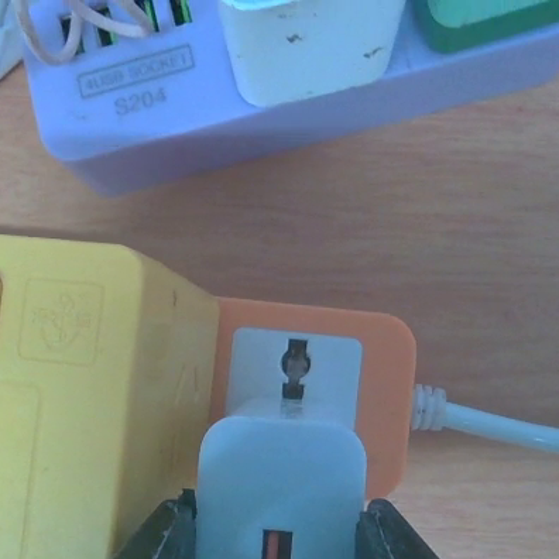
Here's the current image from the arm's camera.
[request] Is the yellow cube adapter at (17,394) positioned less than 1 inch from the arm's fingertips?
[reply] nope
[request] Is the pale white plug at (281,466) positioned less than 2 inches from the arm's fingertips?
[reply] yep
